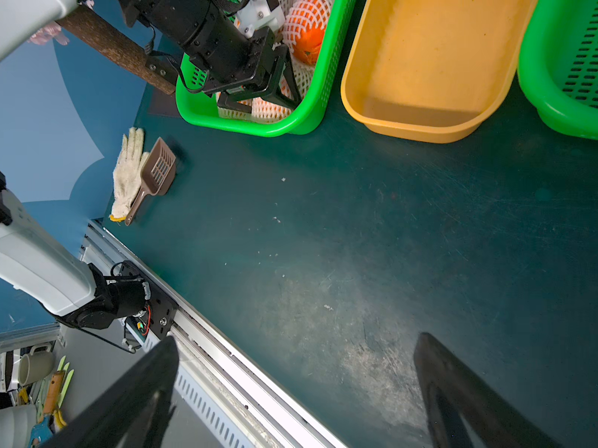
Looking at point column 78, row 134 and point column 554, row 355, the one further back is point column 78, row 134.
The camera is separated from point column 150, row 143 by 59 cm.
The distance separating point column 280, row 131 and point column 554, row 355 is roughly 35 cm.
Point column 47, row 382 and point column 405, row 415 sit about 88 cm from each other.
Point column 405, row 415 is at a depth of 30 cm.
From the lens, point column 280, row 131 is about 30 cm away.
Point column 47, row 382 and point column 405, row 45 differ in depth, and the closer of them is point column 405, row 45.
The real-world distance between point column 78, row 134 and point column 405, row 45 is approximately 73 cm.
